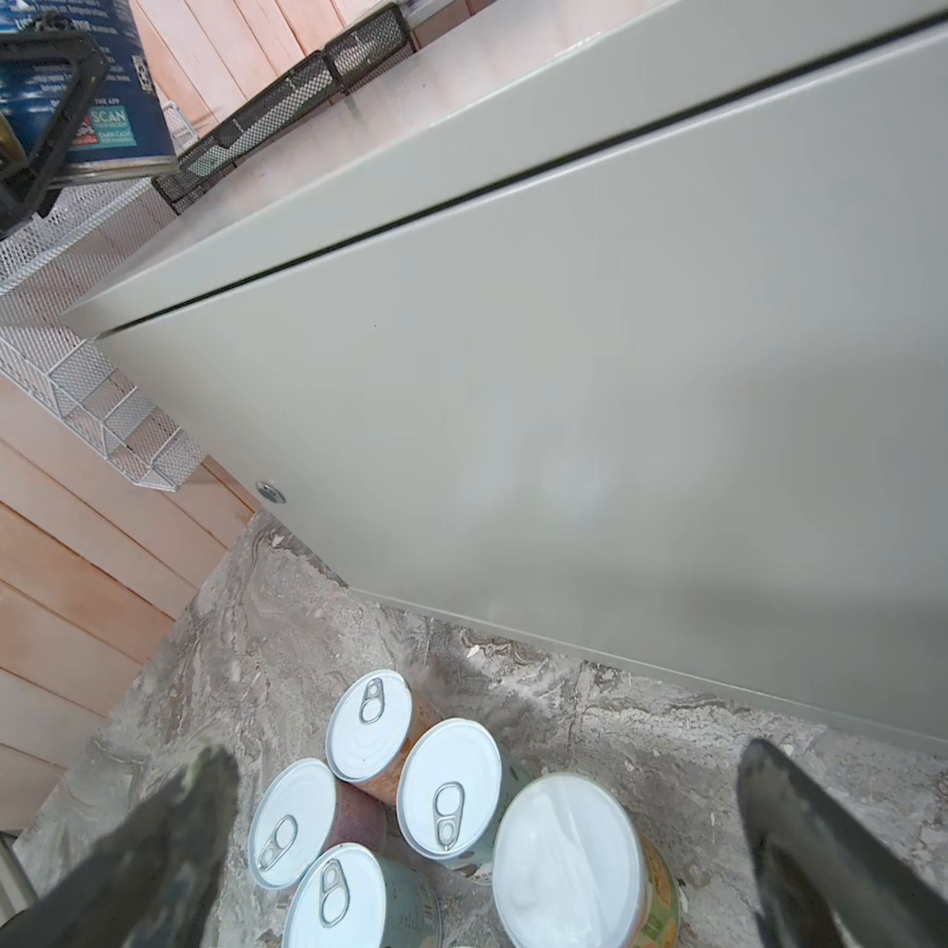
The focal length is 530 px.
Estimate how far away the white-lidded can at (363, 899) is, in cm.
33.0
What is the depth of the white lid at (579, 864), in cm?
26.1
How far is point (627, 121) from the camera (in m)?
0.127
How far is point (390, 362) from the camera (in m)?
0.242
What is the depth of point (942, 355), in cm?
13.5
